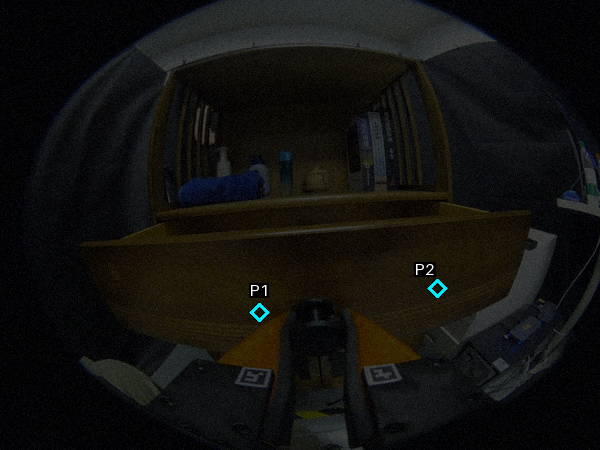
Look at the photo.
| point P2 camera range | 14.0 cm. |
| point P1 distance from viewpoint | 14.1 cm. |
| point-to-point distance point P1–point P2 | 15.1 cm. |
